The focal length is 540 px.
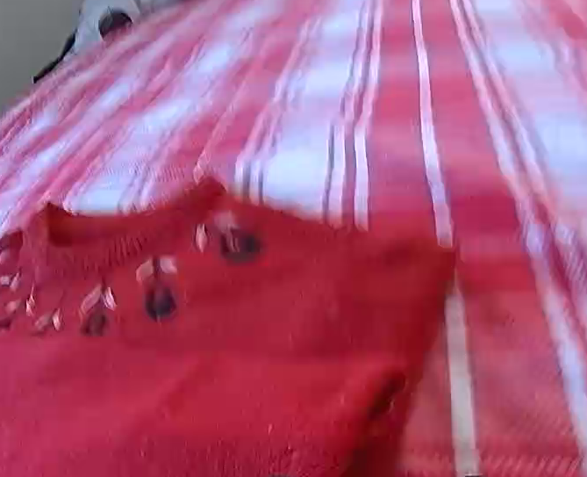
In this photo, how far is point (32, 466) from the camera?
0.621ft

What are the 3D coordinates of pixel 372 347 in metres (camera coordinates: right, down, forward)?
(0.027, 0.037, 0.182)

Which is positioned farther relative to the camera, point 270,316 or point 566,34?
point 566,34

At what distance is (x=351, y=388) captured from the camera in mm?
158

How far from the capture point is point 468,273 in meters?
0.217

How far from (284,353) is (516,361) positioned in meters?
0.085

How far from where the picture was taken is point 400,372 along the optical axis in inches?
6.36

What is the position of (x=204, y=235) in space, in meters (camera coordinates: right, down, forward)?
(-0.050, -0.002, 0.301)

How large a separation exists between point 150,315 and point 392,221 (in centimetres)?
12.9

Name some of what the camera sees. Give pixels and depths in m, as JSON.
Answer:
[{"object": "sweater", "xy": [157, 397], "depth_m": 0.193}]

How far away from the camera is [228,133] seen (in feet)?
1.361

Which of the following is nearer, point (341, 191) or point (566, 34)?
point (341, 191)

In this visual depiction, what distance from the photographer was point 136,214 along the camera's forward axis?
0.349 m

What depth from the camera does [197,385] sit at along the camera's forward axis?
191mm

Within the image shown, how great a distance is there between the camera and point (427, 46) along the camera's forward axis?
17.60 inches

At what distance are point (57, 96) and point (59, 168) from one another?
1.422 ft

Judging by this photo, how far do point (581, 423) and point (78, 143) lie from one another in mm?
542

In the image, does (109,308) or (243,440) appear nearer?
(243,440)
